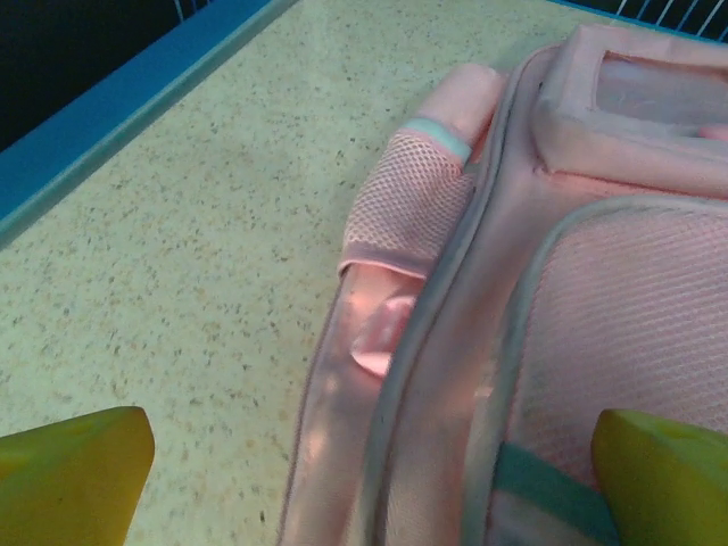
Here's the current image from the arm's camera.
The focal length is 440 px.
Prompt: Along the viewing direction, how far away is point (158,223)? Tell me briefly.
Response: Roughly 25.0 centimetres.

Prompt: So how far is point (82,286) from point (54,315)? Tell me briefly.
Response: About 1.9 centimetres apart.

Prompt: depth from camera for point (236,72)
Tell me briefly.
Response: 33.4 centimetres or so.

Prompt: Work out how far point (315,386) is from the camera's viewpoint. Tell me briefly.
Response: It's about 19.3 centimetres away.

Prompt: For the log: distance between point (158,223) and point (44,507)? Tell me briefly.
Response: Roughly 20.7 centimetres.

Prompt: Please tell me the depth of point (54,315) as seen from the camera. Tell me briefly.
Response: I'd estimate 21.5 centimetres.

